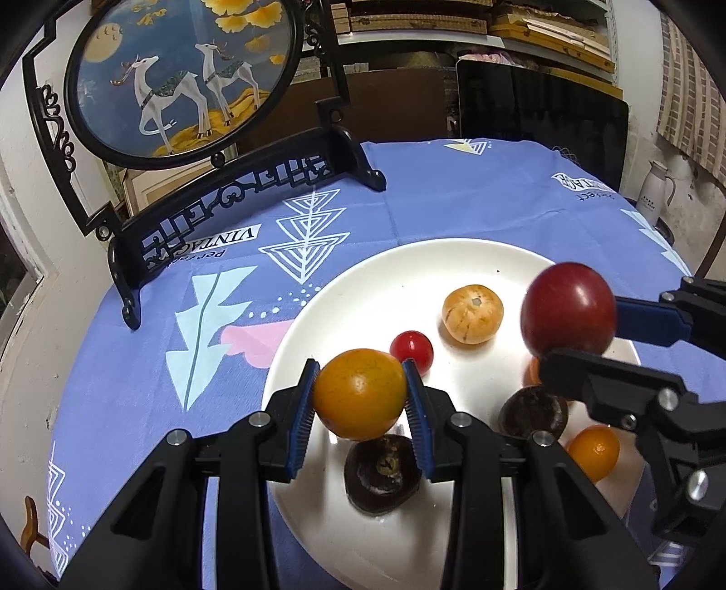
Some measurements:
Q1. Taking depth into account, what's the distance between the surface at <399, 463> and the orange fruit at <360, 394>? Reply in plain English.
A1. The surface at <399, 463> and the orange fruit at <360, 394> are 0.06 meters apart.

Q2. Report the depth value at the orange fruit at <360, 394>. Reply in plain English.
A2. Measured from the camera, the orange fruit at <360, 394> is 0.09 meters away.

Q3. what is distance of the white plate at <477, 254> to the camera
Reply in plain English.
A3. The camera sees the white plate at <477, 254> at a depth of 0.21 meters.

